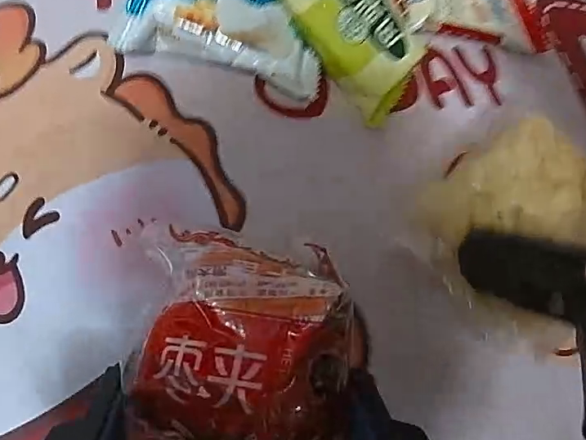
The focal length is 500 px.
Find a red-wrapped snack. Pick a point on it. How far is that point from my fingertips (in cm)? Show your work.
Where the fingertips would meet: pixel (227, 385), depth ≈ 13.1 cm
Red-wrapped snack: pixel (239, 370), depth ≈ 9.4 cm
Forward = object depth − fingertip depth = 9.4 − 13.1 = -3.7 cm
Right of the fingertips ≈ 0.2 cm
Down from the fingertips ≈ -1.3 cm
Total distance = √(forward² + right² + down²) = √((-3.7)² + 0.2² + (-1.3)²) = 3.9 cm
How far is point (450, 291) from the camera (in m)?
0.163
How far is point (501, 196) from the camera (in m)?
0.139
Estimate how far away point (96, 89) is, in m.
0.177
